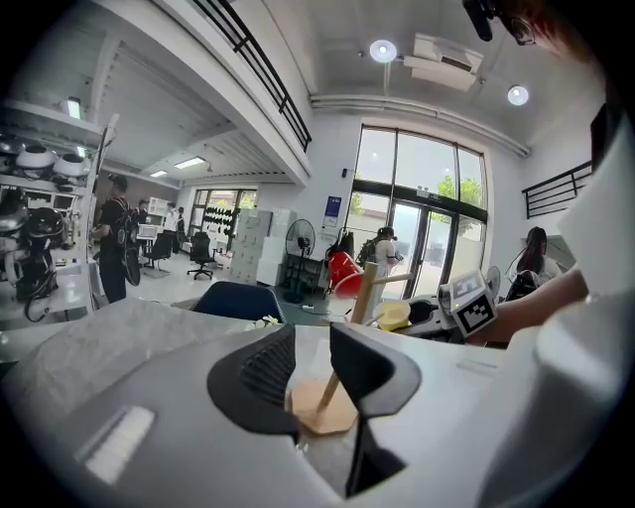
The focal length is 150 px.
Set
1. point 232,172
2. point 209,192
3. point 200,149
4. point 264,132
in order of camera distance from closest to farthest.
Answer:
point 264,132
point 200,149
point 232,172
point 209,192

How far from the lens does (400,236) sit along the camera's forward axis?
3.156m

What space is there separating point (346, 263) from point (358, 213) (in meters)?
3.373

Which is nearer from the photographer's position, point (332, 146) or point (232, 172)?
point (332, 146)

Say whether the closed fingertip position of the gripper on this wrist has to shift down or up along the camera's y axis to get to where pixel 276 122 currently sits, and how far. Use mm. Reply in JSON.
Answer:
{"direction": "up", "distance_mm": 1887}

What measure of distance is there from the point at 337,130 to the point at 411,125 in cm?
198.5

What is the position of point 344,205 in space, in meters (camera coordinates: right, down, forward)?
(0.692, -0.999, 3.184)

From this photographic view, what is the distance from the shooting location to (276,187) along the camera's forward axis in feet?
11.839

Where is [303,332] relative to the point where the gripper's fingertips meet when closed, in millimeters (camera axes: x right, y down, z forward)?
(-48, 269, 433)

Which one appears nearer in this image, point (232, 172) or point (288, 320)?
point (288, 320)

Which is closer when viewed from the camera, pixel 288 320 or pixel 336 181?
pixel 288 320

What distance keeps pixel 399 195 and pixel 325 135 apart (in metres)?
2.414

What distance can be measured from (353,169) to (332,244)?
1.833m

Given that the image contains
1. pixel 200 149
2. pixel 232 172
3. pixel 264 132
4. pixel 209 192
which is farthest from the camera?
pixel 209 192

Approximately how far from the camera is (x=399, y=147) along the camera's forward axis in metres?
3.078

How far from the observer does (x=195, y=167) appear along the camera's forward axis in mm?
3342

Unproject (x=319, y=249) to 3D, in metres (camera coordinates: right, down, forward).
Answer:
(0.144, -0.033, 3.269)

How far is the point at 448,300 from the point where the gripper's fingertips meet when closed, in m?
0.248

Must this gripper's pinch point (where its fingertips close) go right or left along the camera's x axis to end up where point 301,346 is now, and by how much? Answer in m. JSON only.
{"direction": "left", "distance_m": 0.050}

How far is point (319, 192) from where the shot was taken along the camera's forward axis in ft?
10.882

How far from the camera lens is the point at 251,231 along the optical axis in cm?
327.7

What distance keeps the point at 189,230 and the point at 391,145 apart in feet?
22.657

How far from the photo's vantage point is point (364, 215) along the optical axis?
333.9 centimetres

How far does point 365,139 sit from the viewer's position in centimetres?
329.6

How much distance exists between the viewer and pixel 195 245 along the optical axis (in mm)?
3166

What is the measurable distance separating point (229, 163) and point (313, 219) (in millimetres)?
2583

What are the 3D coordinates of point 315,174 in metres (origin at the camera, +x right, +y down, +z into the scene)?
(0.039, -1.850, 3.358)
